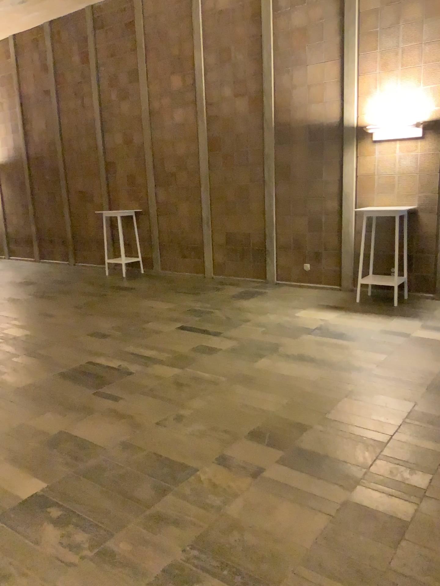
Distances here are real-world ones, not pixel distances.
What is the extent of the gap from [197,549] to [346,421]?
1424 mm

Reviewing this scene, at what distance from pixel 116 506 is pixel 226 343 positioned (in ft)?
8.23

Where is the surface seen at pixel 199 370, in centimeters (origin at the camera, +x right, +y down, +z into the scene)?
(-17, 71, 410)

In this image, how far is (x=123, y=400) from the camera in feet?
11.7

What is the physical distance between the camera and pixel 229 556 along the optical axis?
6.63ft

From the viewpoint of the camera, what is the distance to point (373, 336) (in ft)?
15.8

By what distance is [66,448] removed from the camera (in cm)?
293

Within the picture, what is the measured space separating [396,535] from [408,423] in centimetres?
106

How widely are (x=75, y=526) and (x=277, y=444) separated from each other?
121 centimetres

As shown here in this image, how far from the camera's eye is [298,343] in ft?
15.4

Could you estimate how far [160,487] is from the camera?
2.52m

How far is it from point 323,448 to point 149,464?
39.5 inches

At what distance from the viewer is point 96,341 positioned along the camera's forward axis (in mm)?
4875

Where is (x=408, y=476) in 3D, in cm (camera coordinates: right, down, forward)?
(98, 99, 254)

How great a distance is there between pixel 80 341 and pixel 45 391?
1.13m

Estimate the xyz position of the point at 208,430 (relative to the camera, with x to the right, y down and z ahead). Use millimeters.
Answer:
(-66, 912, 3084)

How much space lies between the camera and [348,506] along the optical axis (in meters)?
2.33

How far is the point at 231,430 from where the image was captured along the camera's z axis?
3.07 metres
